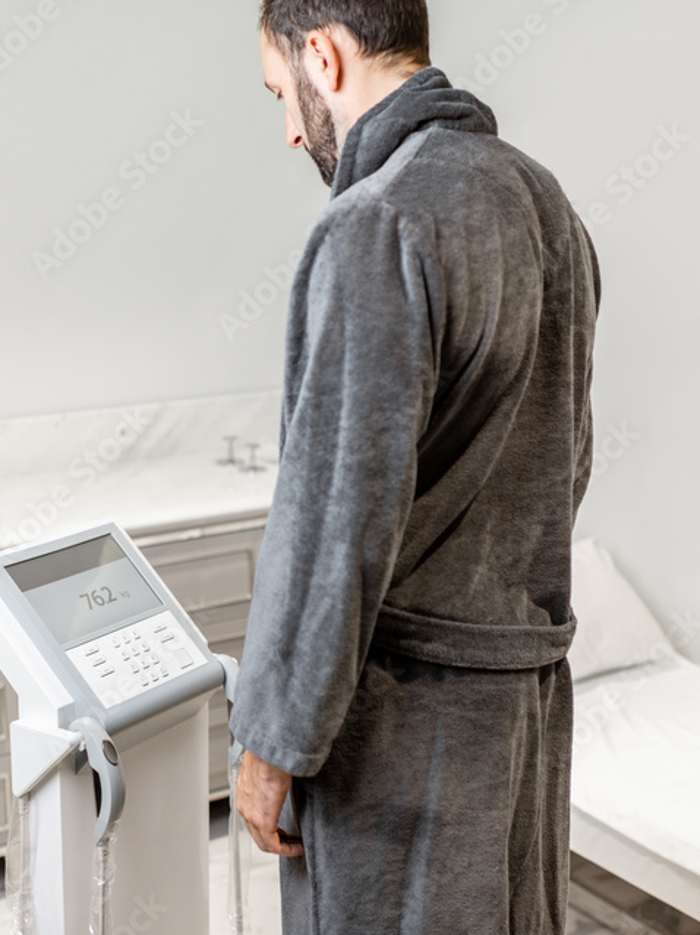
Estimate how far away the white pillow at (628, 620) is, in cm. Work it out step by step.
Endpoints: (589, 539), (589, 678)
True size ≈ 32.4 cm
Size in the image = 678 - 539 = 139 px
Focal length ≈ 1180 px
Depth = focal length * true size / size in the image = 1180 * 32.4 / 139 = 275.1 cm
